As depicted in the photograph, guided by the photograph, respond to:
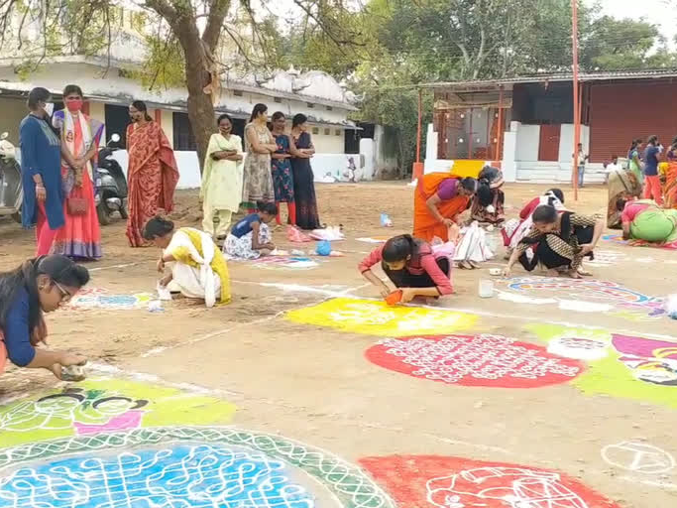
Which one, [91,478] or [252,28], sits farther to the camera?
[252,28]

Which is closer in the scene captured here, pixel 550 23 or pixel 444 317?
pixel 444 317

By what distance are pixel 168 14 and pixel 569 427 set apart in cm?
791

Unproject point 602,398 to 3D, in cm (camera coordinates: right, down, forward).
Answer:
(115, 63, 303)

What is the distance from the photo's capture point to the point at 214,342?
3858mm

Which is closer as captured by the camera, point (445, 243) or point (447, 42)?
point (445, 243)

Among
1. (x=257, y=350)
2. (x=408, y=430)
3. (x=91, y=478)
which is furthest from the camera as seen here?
(x=257, y=350)

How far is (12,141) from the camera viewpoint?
43.2ft

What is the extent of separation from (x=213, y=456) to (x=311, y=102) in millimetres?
21696

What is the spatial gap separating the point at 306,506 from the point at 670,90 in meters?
23.2

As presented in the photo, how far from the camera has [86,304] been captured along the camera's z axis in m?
4.75

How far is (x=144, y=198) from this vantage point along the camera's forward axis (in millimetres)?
7419

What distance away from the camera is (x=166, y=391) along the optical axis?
120 inches

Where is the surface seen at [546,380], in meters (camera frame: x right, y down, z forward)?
(0.98, 0.59, 3.27)

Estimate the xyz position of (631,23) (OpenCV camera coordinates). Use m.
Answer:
(13.49, -10.59, 31.93)

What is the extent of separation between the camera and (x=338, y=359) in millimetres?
3559

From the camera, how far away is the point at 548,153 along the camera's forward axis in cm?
2395

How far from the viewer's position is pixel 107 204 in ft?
32.7

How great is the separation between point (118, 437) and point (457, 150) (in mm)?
23379

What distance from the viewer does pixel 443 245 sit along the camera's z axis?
5.40 meters

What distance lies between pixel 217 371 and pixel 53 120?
3757 mm

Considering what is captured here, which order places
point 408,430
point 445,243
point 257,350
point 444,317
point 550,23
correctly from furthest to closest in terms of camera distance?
1. point 550,23
2. point 445,243
3. point 444,317
4. point 257,350
5. point 408,430

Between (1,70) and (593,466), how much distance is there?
1645cm
